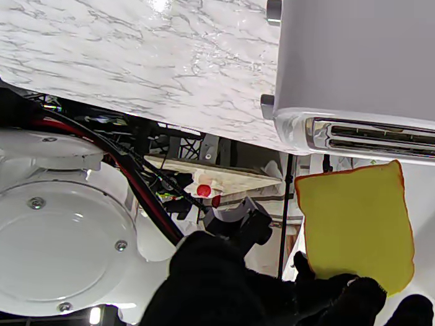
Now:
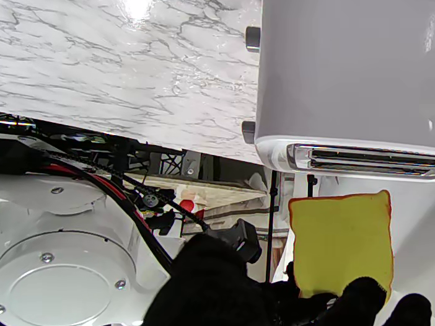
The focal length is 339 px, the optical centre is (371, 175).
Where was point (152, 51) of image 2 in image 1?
[172, 27]
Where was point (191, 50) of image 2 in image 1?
[212, 26]
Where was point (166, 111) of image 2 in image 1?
[185, 91]
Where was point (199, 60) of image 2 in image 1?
[219, 37]
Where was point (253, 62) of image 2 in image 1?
[273, 40]
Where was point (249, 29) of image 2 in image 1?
[270, 1]
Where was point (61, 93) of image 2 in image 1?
[85, 70]
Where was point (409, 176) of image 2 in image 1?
[429, 160]
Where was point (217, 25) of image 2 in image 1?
out of view
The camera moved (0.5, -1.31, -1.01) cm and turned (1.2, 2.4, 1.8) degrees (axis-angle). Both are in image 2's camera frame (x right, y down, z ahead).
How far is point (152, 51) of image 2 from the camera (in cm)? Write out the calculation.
Same point in image 1: (172, 27)
Lens distortion: small
Corrected for the turn = (172, 27) rotated by (-1.2, -2.4, -1.8) degrees = (150, 38)
Parallax in y = 38 - 51 = -13 px
Pixels from centre = 38 - 175 = -137 px
Depth = (focal length × move down - pixels from centre × move ahead) / parallax = (339 × (-1.31) - (-137) × (-1.01)) / (-13) = (-444.09 - 138.37) / (-13) = -582.46 / (-13) = 44.8 cm
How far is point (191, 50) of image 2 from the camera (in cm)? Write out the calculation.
Same point in image 1: (212, 26)
Lens distortion: small
Corrected for the turn = (212, 26) rotated by (-1.2, -2.4, -1.8) degrees = (191, 37)
Parallax in y = 37 - 50 = -13 px
Pixels from centre = 37 - 175 = -138 px
Depth = (focal length × move down - pixels from centre × move ahead) / parallax = (339 × (-1.31) - (-138) × (-1.01)) / (-13) = (-444.09 - 139.38) / (-13) = -583.47 / (-13) = 44.9 cm
